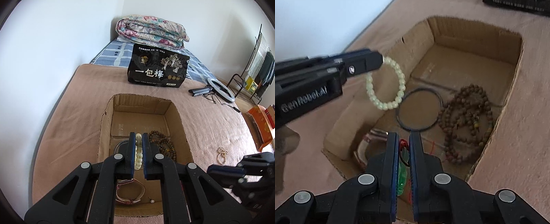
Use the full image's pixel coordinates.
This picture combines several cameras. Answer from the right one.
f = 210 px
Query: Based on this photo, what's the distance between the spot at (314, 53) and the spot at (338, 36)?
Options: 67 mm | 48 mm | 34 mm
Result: 67 mm
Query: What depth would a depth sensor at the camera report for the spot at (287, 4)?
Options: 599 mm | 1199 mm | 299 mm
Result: 299 mm
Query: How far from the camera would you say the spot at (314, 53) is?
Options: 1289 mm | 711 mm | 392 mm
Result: 392 mm
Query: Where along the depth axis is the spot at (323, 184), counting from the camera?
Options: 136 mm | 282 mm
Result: 282 mm
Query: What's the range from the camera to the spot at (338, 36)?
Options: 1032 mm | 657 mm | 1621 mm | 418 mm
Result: 418 mm
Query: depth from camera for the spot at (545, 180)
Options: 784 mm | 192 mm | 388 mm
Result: 192 mm
